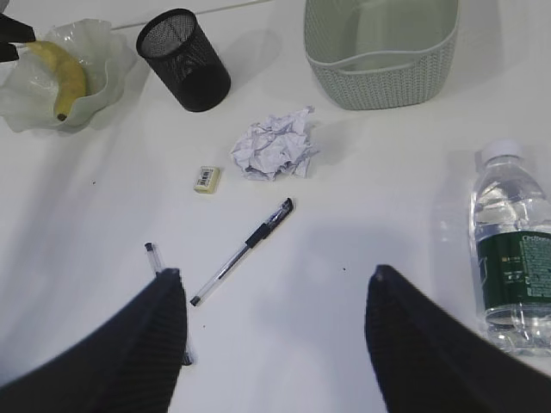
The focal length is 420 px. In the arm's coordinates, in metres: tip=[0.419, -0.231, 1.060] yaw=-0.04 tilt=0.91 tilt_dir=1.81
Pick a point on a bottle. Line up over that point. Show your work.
Bottle: at (510, 223)
Going straight down, the gripper lands at: (379, 348)
Gap right in the picture ~ 0.115 m
Gap up in the picture ~ 0.085 m
Picture right, in the arm's axes = (cos(yaw), sin(yaw)) = (cos(-0.04), sin(-0.04)) = (0.999, -0.040)
Picture up, in the arm's axes = (-sin(yaw), cos(yaw)) = (0.040, 0.999)
Move = gap right * picture right + gap up * picture up = 0.115 * (0.999, -0.040) + 0.085 * (0.040, 0.999) = (0.118, 0.080) m
New position = tip + move = (0.419, -0.231) + (0.118, 0.080) = (0.537, -0.151) m
Distance to move = sqrt(0.118**2 + 0.080**2) = 0.143 m
Lined up before the move (within 0.02 m)? 0.143 >= 0.02, so no
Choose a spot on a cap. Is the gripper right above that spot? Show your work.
Cap: at (500, 148)
Going straight down, the gripper lands at: (379, 348)
Gap right in the picture ~ 0.127 m
Gap up in the picture ~ 0.159 m
Picture right, in the arm's axes = (cos(yaw), sin(yaw)) = (cos(-0.04), sin(-0.04)) = (0.999, -0.040)
Picture up, in the arm's axes = (-sin(yaw), cos(yaw)) = (0.040, 0.999)
Move = gap right * picture right + gap up * picture up = 0.127 * (0.999, -0.040) + 0.159 * (0.040, 0.999) = (0.133, 0.154) m
New position = tip + move = (0.419, -0.231) + (0.133, 0.154) = (0.552, -0.077) m
Distance to move = sqrt(0.133**2 + 0.154**2) = 0.203 m
Lined up (within 0.02 m)? 0.203 >= 0.02, so no
